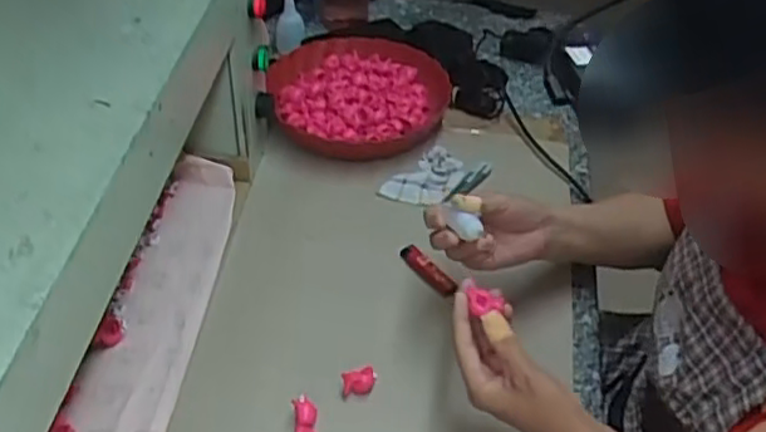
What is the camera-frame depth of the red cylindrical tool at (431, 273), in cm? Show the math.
Opposite edges: (402, 247), (453, 294)
Physical size parallel to the image plane ≈ 7.4 cm
Size in the image = √((453 - 402)² + (294 - 247)²) = 69 px
Focal length ≈ 780 px
Distance from the camera = focal length · physical size / size in the image = 780 · 7.4 / 69 = 83.7 cm
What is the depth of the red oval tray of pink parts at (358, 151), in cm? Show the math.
Opposite edges: (265, 87), (452, 87)
Physical size parallel to the image plane ≈ 24.9 cm
Size in the image = 452 - 265 = 187 px
Distance from the camera = focal length · physical size / size in the image = 780 · 24.9 / 187 = 103.9 cm
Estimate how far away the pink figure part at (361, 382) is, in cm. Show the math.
Opposite edges: (341, 377), (377, 377)
Physical size parallel to the image plane ≈ 3.3 cm
Size in the image = 377 - 341 = 36 px
Distance from the camera = focal length · physical size / size in the image = 780 · 3.3 / 36 = 71.5 cm
